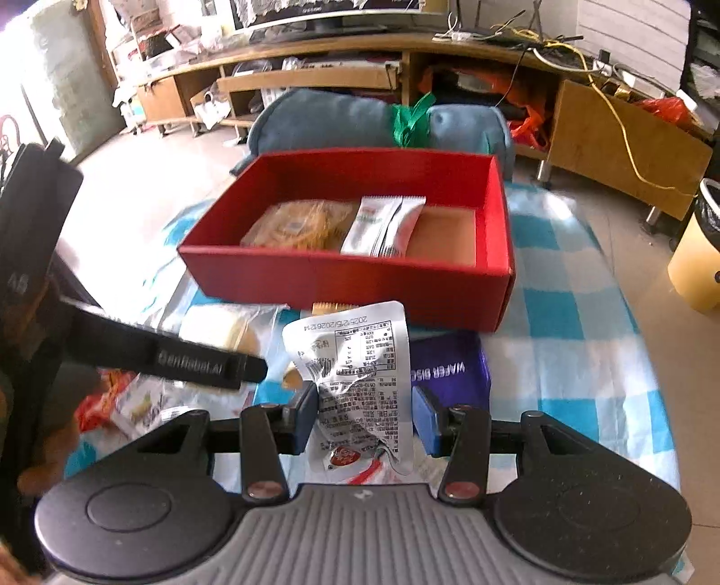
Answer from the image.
### Tell me by how much the purple wafer pack at (450, 369) is farther from the camera than the crumpled white foil pouch at (360, 374). Use inches.
3.8 inches

### What is the true 3D distance from the purple wafer pack at (450, 369) to the crumpled white foil pouch at (360, 374) in inches?
4.6 inches

### How far does the camera sit from the spot at (298, 80) in inches?
31.8 inches

### Please estimate how far the spot at (298, 80) lies from the spot at (391, 263). Use inches.
35.6 inches

### depth of the spot at (129, 80)
Use inches.
50.5 inches

